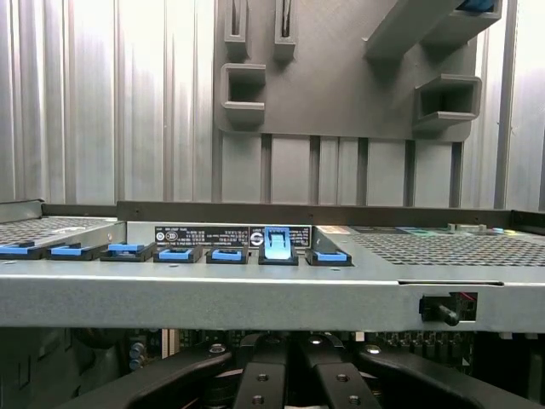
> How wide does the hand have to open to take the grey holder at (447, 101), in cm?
The span of the grey holder at (447, 101) from edge to edge is 4.7 centimeters.
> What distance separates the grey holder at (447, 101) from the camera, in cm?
The picture puts the grey holder at (447, 101) at a depth of 25.7 centimeters.
